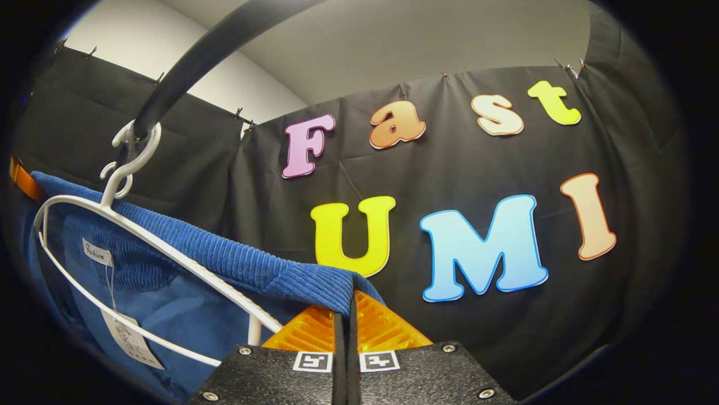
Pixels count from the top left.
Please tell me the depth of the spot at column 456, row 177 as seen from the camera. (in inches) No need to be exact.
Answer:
27
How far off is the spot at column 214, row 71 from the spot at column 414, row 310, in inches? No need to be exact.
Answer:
88
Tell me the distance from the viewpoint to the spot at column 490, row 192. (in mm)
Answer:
608
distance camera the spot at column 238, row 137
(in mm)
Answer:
1213
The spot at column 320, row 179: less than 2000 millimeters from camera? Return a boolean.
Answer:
true
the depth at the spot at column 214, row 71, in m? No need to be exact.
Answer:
1.33
